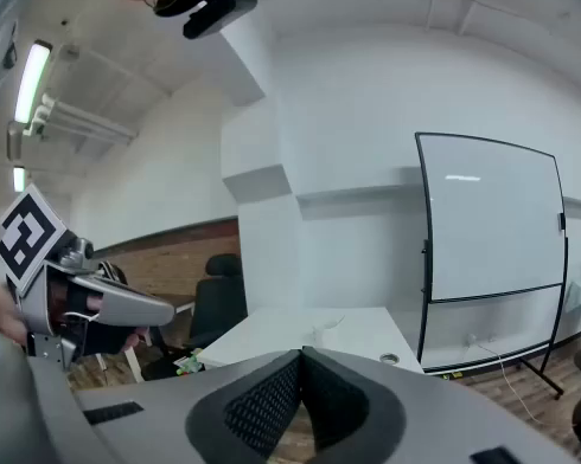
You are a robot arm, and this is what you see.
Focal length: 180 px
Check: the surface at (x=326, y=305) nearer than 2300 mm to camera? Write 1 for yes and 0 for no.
1

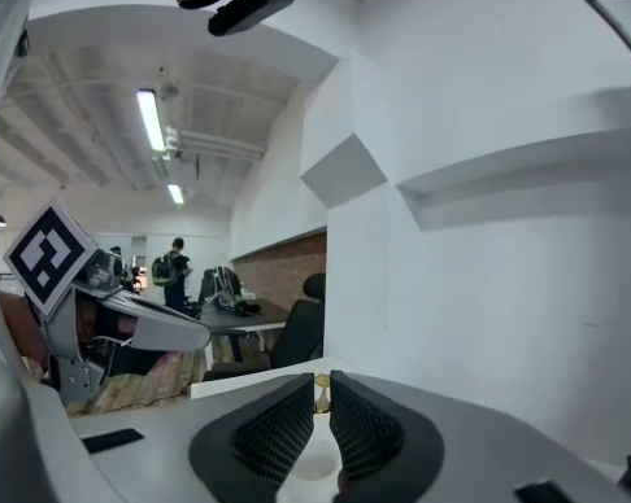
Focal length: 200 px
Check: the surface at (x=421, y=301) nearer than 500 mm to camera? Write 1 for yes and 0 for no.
0

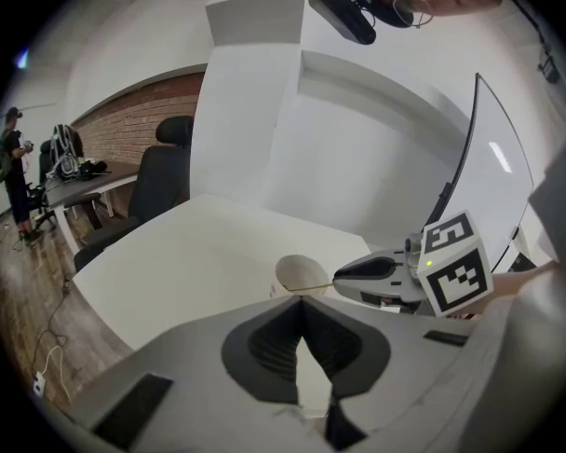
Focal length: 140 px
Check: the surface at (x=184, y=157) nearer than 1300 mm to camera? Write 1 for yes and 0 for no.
1

